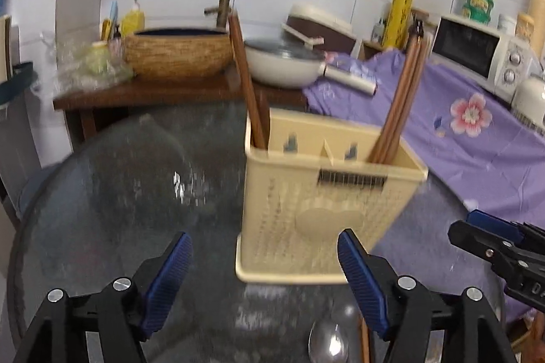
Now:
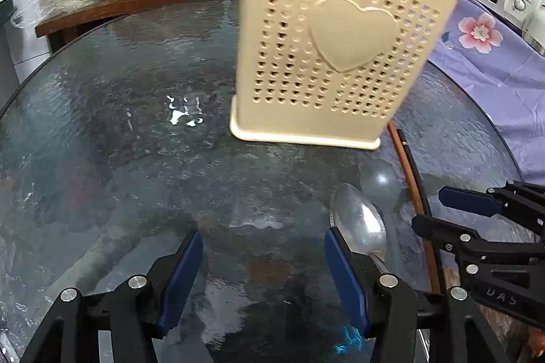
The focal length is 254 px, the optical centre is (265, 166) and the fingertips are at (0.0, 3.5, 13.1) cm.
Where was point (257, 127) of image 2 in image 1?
[255, 272]
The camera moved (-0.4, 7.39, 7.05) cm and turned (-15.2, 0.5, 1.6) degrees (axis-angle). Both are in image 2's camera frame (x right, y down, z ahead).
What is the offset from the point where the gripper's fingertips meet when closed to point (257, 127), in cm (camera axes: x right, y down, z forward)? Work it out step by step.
Same point in image 1: (255, 272)
Lens distortion: too large to triangulate
Depth by eye ≈ 19.3 cm
Right of the camera = (x - centre x) · depth / focal length = (257 - 265) · 19.3 / 254 = -0.6 cm
Down from the camera = (y - centre y) · depth / focal length = (127 - 166) · 19.3 / 254 = -3.0 cm
Offset = (right, down, depth) - fingertips = (-0.6, -3.0, 19.3) - (0.0, 3.5, 13.1) = (-0.6, -6.5, 6.2) cm
Between the fingers? no
